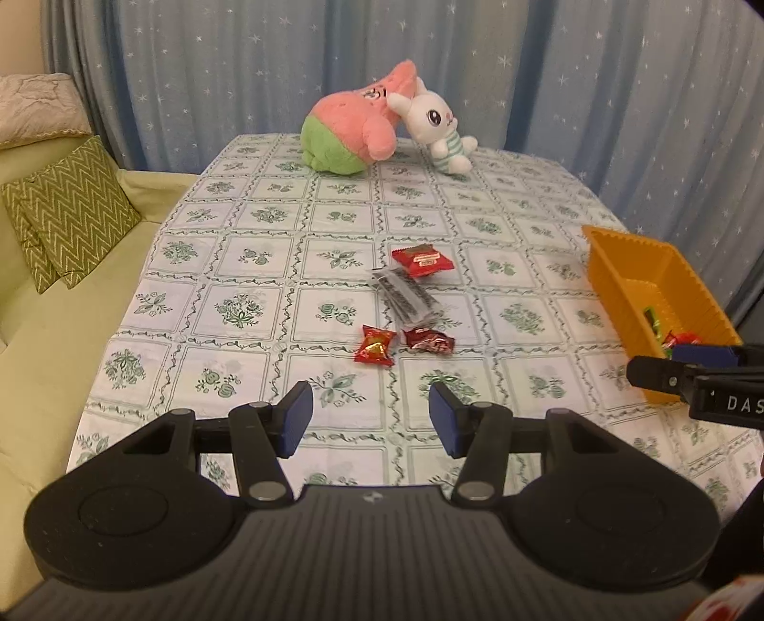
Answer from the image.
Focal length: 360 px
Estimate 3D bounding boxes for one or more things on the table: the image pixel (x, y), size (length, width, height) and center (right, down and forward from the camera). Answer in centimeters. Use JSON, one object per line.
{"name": "small red snack packet", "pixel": [374, 348], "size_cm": [3.3, 3.2, 1.6], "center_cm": [-0.5, 3.4, 32.0]}
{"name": "small red snack packet", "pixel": [422, 339], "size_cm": [4.5, 2.1, 1.8], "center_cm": [4.3, 2.9, 32.9]}
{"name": "clear plastic packet", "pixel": [412, 306], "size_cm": [8.0, 3.9, 2.0], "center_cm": [2.1, -1.2, 36.4]}

